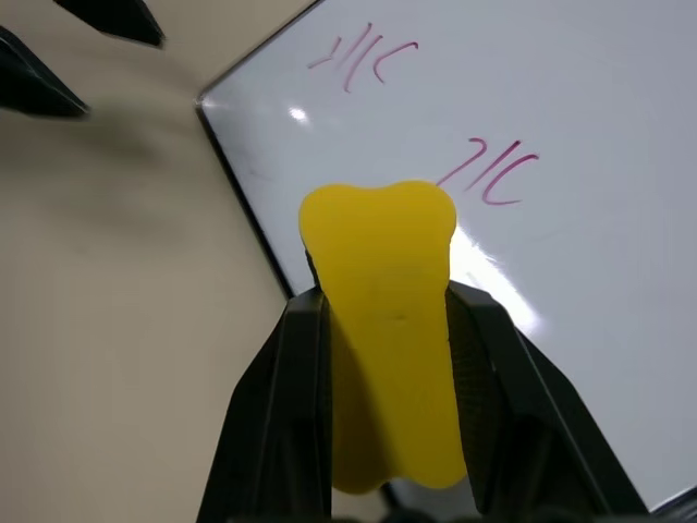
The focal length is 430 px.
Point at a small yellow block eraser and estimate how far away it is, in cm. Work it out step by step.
Location: (376, 242)
Opposite edges: (376, 189), (389, 478)
Apparent span = sqrt((389 - 376)**2 + (478 - 189)**2) = 289 px
Real span ~ 6.3 cm
Depth = focal length * real span / apparent span = 430 * 6.3 / 289 = 9.4 cm
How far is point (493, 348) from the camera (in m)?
0.071
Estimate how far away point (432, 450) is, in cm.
8.5
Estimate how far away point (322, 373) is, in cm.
7.0
